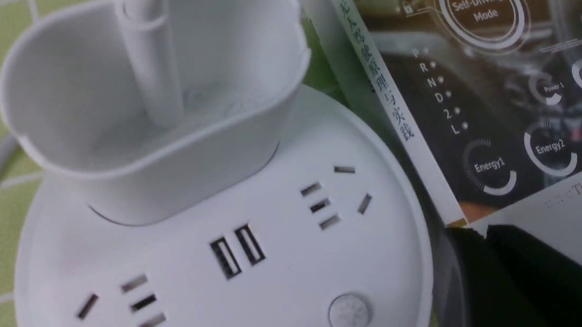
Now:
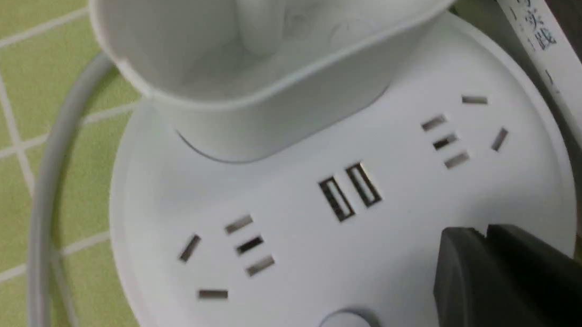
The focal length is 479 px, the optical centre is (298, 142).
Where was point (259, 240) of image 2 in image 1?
[153, 298]
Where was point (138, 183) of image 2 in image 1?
[44, 243]
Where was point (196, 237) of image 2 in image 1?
[94, 296]
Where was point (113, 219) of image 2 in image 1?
[17, 276]
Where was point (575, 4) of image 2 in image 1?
[429, 105]
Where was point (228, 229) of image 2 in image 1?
[124, 288]
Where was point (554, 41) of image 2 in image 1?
[412, 134]
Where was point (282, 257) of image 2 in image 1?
[173, 314]
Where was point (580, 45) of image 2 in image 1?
[433, 141]
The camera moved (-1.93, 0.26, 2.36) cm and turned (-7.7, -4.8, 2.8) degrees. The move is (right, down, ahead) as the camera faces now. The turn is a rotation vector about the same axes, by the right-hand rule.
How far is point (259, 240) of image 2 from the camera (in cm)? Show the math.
In image 1: (153, 298)
Lens distortion: small
With the camera's turn undone = (153, 298) rotated by (7.7, 4.8, -2.8) degrees = (206, 232)
Parallax in x = 206 - 259 = -53 px
Pixels from centre = 206 - 298 = -92 px
Depth = (focal length * move right - pixels from centre * move ahead) / parallax = (479 * (-1.93) - (-92) * 2.36) / (-53) = (-924.47 - (-217.12)) / (-53) = -707.35 / (-53) = 13.3 cm
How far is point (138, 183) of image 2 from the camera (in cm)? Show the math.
In image 1: (44, 243)
Lens distortion: small
With the camera's turn undone = (44, 243) rotated by (7.7, 4.8, -2.8) degrees = (101, 185)
Parallax in x = 101 - 138 = -37 px
Pixels from centre = 101 - 298 = -197 px
Depth = (focal length * move right - pixels from centre * move ahead) / parallax = (479 * (-1.93) - (-197) * 2.36) / (-37) = (-924.47 - (-464.92)) / (-37) = -459.55 / (-37) = 12.4 cm
